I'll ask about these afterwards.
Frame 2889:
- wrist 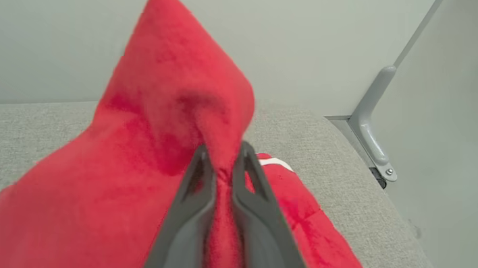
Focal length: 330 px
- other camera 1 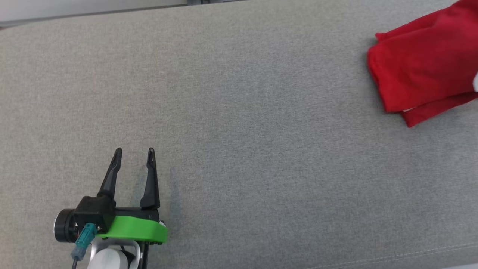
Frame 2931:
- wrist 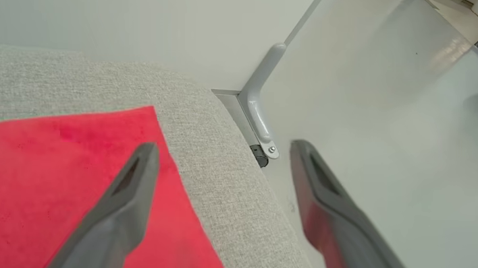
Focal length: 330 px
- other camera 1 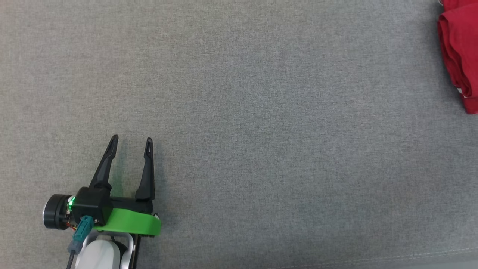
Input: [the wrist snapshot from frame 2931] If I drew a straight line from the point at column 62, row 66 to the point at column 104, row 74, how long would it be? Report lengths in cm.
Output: 3.2 centimeters
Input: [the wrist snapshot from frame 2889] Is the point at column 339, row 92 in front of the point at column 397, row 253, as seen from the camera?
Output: no
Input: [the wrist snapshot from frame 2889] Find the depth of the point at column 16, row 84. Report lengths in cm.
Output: 56.4 centimeters
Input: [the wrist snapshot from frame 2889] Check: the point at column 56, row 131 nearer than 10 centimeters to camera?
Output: no
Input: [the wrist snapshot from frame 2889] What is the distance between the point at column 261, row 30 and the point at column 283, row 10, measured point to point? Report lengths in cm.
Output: 5.4 centimeters
